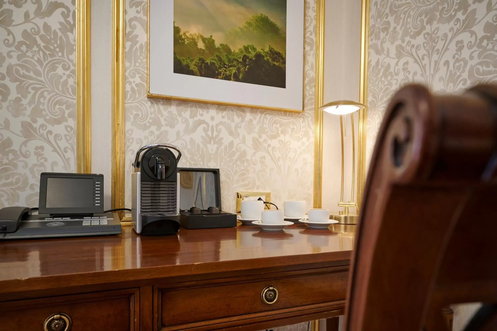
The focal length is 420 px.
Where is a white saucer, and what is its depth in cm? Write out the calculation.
Pixel: (272, 225)
Edges: (252, 223), (292, 224)
Span in the image = sqrt((292 - 252)^2 + (224 - 223)^2) = 40 px
Real span ≈ 12.5 cm
Depth = focal length * real span / span in the image = 420 * 12.5 / 40 = 131.2 cm
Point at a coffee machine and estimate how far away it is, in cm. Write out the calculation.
Pixel: (156, 190)
Edges: (155, 234), (158, 143)
Span in the image = sqrt((158 - 155)^2 + (234 - 143)^2) = 91 px
Real span ≈ 25.8 cm
Depth = focal length * real span / span in the image = 420 * 25.8 / 91 = 119.1 cm
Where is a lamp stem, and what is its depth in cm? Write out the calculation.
Pixel: (352, 156)
Edges: (352, 112), (352, 201)
Span in the image = 201 - 112 = 89 px
Real span ≈ 34.0 cm
Depth = focal length * real span / span in the image = 420 * 34.0 / 89 = 160.4 cm
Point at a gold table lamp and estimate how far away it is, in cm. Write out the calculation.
Pixel: (342, 112)
Edges: (344, 100), (348, 223)
Span in the image = sqrt((348 - 344)^2 + (223 - 100)^2) = 123 px
Real span ≈ 45.2 cm
Depth = focal length * real span / span in the image = 420 * 45.2 / 123 = 154.3 cm
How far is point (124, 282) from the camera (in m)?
0.87
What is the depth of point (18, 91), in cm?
130.1
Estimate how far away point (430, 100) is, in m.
0.47
